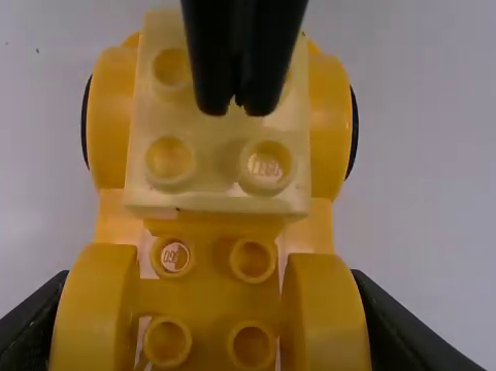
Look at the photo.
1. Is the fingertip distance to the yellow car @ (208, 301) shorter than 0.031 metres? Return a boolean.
True
